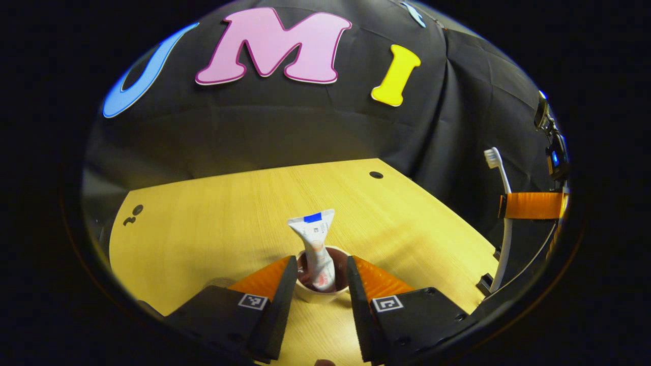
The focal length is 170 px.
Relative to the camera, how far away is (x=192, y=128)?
0.956ft

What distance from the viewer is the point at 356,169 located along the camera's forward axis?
24.02 inches

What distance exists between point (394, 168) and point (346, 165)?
0.298 metres

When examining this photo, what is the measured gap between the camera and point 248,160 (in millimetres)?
455

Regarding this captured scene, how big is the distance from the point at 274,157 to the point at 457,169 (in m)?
0.850

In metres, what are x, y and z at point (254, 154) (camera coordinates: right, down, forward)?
(-0.210, -0.115, 0.450)

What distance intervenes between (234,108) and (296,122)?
0.606 ft

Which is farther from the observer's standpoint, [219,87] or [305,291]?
[219,87]

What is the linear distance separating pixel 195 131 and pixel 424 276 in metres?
0.667

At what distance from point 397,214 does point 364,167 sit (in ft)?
0.934

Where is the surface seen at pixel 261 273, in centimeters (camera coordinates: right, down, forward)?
(-4.8, 7.3, 10.1)

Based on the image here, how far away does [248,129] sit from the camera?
38.4 cm

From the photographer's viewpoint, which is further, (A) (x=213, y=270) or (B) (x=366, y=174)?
(B) (x=366, y=174)

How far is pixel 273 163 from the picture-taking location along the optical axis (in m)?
0.504

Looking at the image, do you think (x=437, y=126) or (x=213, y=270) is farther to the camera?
(x=437, y=126)

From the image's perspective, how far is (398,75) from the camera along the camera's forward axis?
40.0 cm

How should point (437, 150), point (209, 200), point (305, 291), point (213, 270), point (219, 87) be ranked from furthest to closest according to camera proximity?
point (437, 150)
point (209, 200)
point (219, 87)
point (213, 270)
point (305, 291)

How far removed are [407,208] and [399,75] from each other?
0.528 m

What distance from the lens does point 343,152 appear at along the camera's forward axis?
1.925 ft

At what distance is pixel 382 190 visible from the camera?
506mm

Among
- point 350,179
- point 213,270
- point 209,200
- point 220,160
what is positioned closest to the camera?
point 213,270

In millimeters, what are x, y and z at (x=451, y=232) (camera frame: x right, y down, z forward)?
(380, 148, 365)

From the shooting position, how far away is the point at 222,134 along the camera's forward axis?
1.164ft
